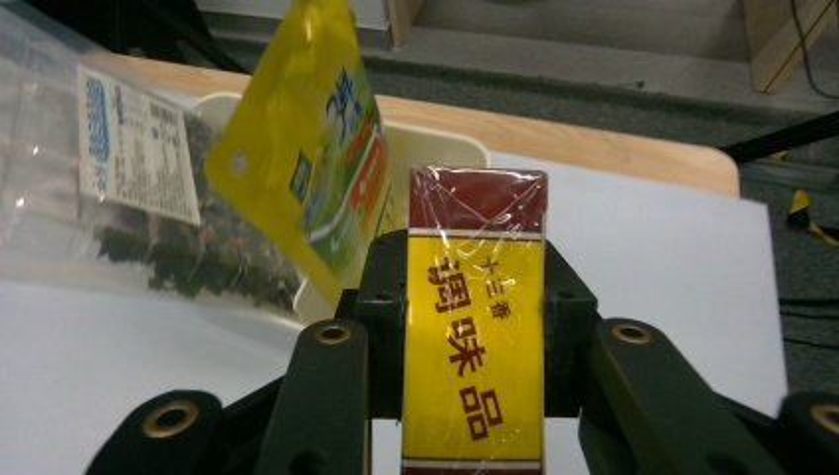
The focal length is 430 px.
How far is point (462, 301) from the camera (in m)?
0.08
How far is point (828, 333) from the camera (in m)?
0.87
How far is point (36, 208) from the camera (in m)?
0.18
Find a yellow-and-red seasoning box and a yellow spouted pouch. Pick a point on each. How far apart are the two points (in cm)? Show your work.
Yellow-and-red seasoning box: at (475, 218), depth ≈ 7.8 cm
Yellow spouted pouch: at (297, 169), depth ≈ 16.8 cm
Offset across the image ≈ 6.2 cm
Depth offset = 16.8 − 7.8 = 9.0 cm
Straight-line distance = √(offset across the image² + depth offset²) = √(6.2² + 9.0²) = 10.9 cm
